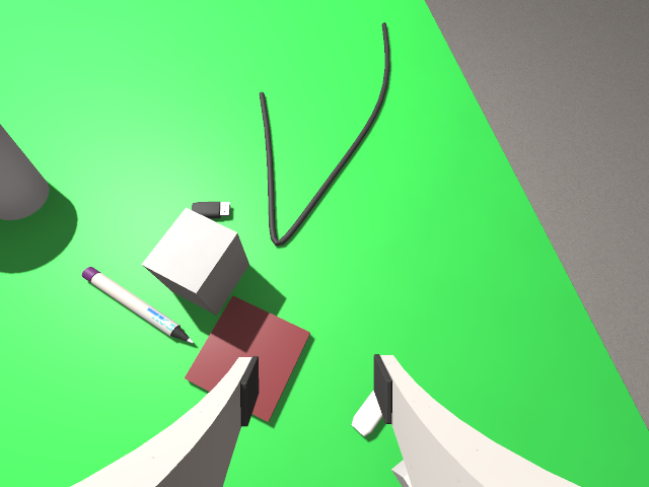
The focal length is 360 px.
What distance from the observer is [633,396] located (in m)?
0.93

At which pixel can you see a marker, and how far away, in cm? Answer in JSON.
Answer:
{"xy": [135, 303], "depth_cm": 30.7}

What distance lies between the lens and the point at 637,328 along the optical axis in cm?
100.5

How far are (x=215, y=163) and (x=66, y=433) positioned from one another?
0.869 ft

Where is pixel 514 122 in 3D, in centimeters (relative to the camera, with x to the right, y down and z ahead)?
(68.0, -43.4, 130.2)

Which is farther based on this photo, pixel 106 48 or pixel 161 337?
pixel 106 48

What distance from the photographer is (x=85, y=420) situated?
0.28 m

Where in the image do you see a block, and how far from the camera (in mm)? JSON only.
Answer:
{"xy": [199, 261], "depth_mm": 268}

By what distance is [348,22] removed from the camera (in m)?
0.49

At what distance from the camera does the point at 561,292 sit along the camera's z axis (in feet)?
1.12

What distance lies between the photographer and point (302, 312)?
0.32 m

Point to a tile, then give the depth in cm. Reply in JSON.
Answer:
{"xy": [250, 339], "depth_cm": 30.3}

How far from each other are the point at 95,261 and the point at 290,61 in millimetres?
319

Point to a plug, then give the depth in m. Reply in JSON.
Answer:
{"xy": [367, 416], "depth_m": 0.281}

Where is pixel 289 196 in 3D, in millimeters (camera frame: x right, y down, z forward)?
(-36, -48, 372)

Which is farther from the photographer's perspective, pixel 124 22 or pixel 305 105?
pixel 124 22

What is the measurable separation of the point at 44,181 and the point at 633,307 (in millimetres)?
1352

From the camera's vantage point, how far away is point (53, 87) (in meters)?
0.42

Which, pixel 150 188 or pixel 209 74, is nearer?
pixel 150 188

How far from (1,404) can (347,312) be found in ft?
0.92

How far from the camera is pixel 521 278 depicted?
346 millimetres
